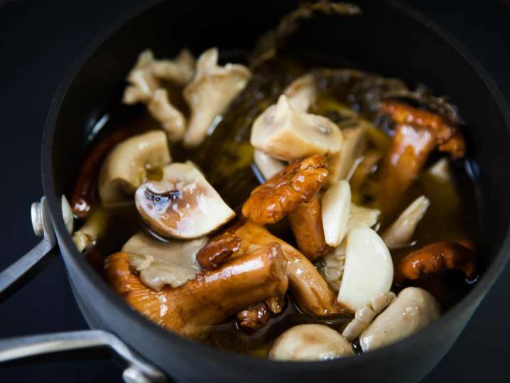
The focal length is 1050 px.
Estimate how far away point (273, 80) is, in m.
0.375
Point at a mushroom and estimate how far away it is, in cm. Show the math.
Pixel: (202, 290)
Edge pixels: (124, 298), (286, 280)
Apparent size = √((286 − 124)² + (298 − 280)²) = 163 px
True size ≈ 4.5 cm
Distance from the camera = focal length × true size ÷ apparent size = 1050 × 4.5 ÷ 163 = 29.0 cm
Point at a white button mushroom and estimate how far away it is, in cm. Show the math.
Pixel: (182, 203)
Edge pixels: (135, 194), (234, 214)
Apparent size = √((234 − 135)² + (214 − 194)²) = 101 px
True size ≈ 3.0 cm
Distance from the camera = focal length × true size ÷ apparent size = 1050 × 3.0 ÷ 101 = 31.2 cm
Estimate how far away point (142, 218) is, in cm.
31.9
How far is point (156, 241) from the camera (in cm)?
31.5
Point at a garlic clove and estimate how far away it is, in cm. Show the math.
Pixel: (365, 268)
Edge pixels: (356, 309), (371, 229)
Apparent size = √((371 − 356)² + (309 − 229)²) = 81 px
True size ≈ 2.3 cm
Distance from the camera = focal length × true size ÷ apparent size = 1050 × 2.3 ÷ 81 = 29.8 cm
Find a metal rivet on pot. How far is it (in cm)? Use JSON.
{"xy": [37, 219], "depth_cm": 30.0}
